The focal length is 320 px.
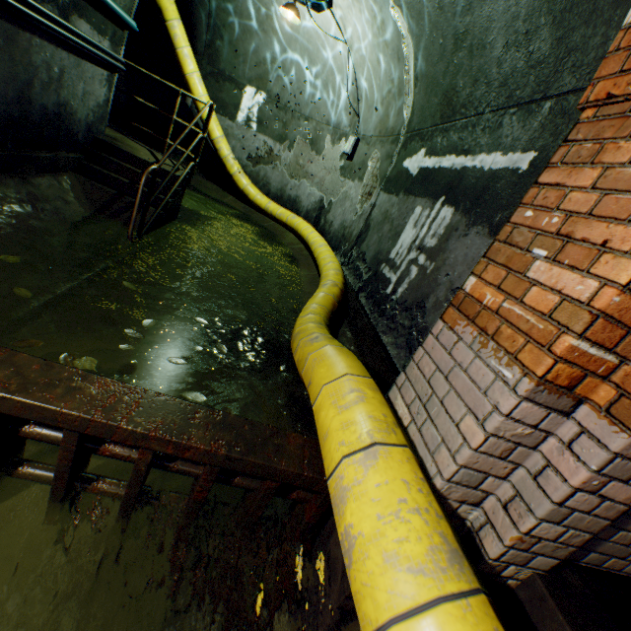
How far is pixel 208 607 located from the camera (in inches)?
55.6

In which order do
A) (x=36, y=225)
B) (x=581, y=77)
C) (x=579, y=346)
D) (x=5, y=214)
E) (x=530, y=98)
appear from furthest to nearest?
1. (x=36, y=225)
2. (x=5, y=214)
3. (x=530, y=98)
4. (x=581, y=77)
5. (x=579, y=346)

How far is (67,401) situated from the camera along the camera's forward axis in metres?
1.28

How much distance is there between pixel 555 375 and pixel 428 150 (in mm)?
4123

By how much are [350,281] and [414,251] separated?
1883 millimetres

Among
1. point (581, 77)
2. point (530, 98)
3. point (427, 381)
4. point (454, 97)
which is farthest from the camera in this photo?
point (454, 97)

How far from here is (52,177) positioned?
13.3ft

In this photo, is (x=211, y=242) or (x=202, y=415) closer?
(x=202, y=415)

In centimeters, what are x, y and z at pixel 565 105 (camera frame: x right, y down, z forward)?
(179, -150, 227)

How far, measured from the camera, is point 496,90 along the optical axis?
10.1 feet

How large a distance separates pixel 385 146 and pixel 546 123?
4224 mm

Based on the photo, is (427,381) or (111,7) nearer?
(427,381)

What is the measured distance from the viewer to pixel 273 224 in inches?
356

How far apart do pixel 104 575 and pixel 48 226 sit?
3583 millimetres

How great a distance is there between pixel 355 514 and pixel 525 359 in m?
0.84

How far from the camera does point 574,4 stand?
223 centimetres

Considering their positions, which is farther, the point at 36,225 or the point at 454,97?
the point at 454,97

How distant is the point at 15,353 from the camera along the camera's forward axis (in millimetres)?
1357

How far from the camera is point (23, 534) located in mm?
1441

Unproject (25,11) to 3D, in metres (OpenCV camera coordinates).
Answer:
(-2.69, -2.82, 2.93)

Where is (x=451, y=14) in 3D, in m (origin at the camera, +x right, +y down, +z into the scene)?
(1.57, -3.50, 3.66)

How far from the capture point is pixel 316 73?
7738 millimetres

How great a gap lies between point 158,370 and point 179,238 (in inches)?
145
